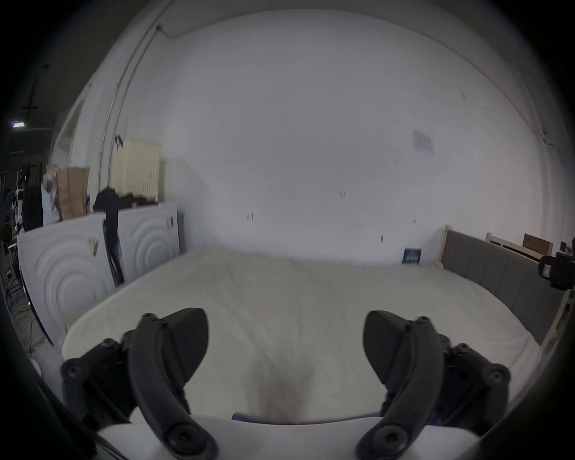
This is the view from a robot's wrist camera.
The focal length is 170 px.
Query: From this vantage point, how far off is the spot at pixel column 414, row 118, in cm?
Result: 92 cm.
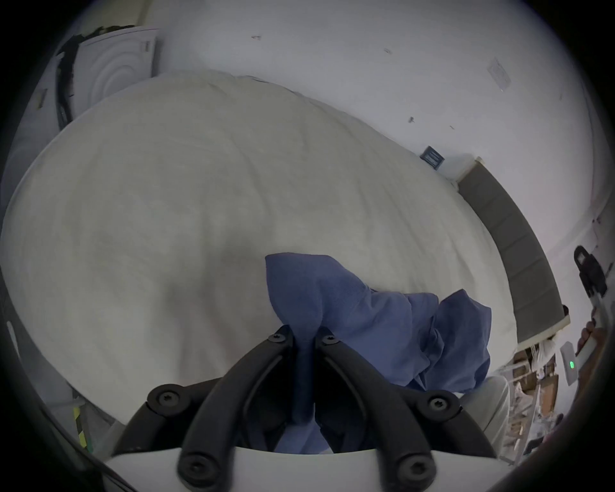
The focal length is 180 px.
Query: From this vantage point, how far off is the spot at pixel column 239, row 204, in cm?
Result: 21 cm.
